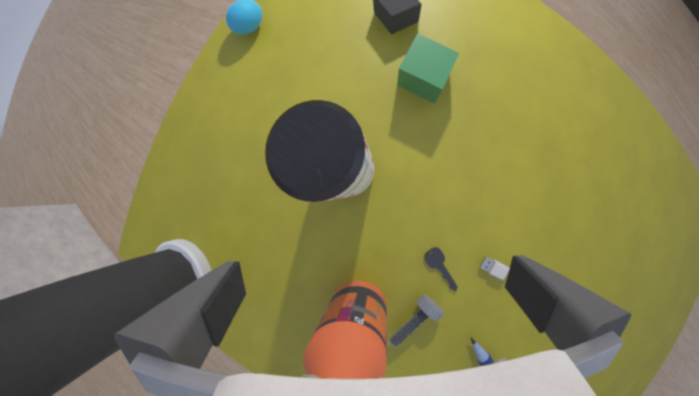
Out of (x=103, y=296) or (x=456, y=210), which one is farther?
(x=456, y=210)

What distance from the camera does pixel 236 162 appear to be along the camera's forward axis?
0.926ft

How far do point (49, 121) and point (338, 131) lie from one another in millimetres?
2584

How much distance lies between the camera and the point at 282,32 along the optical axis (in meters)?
0.273

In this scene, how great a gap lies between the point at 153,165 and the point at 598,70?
1.915 ft

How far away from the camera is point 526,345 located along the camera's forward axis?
247 millimetres

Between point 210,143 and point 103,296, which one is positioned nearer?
point 103,296

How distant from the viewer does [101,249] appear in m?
1.035

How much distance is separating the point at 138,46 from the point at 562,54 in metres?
1.720

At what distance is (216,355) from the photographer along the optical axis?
1.011 metres

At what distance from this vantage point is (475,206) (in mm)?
253

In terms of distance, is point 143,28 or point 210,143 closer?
point 210,143

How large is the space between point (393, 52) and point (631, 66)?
1479mm

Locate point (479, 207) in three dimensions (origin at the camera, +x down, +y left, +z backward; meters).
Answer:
(0.009, -0.127, -0.253)

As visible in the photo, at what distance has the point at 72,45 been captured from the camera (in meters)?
1.158

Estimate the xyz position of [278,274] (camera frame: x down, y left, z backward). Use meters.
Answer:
(0.080, 0.075, -0.280)

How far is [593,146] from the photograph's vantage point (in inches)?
9.14
